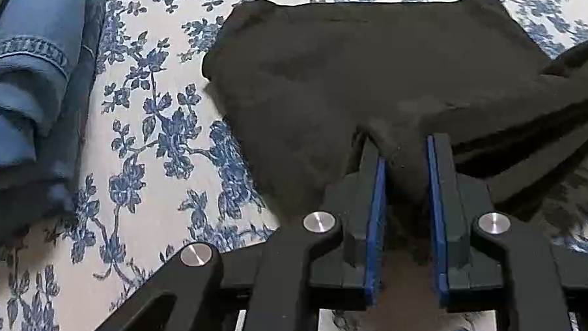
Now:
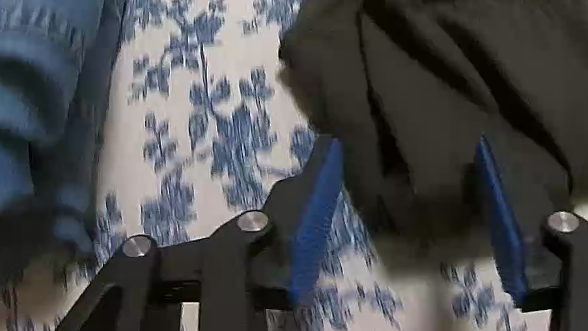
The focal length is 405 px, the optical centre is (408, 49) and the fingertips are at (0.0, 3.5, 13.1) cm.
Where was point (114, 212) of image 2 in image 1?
[91, 187]
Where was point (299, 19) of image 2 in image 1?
[215, 46]
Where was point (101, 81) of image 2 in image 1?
[82, 96]
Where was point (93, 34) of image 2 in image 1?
[75, 61]
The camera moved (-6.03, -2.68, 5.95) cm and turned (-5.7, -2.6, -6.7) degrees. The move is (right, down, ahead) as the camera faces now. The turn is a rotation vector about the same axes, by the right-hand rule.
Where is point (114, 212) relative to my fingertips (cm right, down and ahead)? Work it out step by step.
In image 1: (91, 187)
Lens distortion: large, but it has little effect on this depth
With the camera's turn undone = (91, 187) rotated by (5.7, 2.6, 6.7) degrees = (116, 105)
Parallax in y = 105 - 212 = -107 px
Pixels from centre = 105 - 49 = 56 px
Depth = (focal length · move down - pixels from centre · move ahead) / parallax = (405 · (-2.68) - 56 · 5.95) / (-107) = (-1085.4 - 333.2) / (-107) = -1418.6 / (-107) = 13.3 cm
Right of the camera ≈ -13.1 cm
Down from the camera ≈ 7.2 cm
Offset = (right, down, depth) - fingertips = (-13.1, 7.2, 13.3) - (0.0, 3.5, 13.1) = (-13.1, 3.7, 0.2) cm
Between the fingers? no
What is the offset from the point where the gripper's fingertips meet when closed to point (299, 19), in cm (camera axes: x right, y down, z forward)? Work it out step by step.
In image 1: (215, 46)
Lens distortion: too large to triangulate
Depth by eye ≈ 18.8 cm
Right of the camera ≈ -5.2 cm
Down from the camera ≈ -1.5 cm
Offset = (right, down, depth) - fingertips = (-5.2, -1.5, 18.8) - (0.0, 3.5, 13.1) = (-5.2, -5.0, 5.7) cm
Between the fingers? no
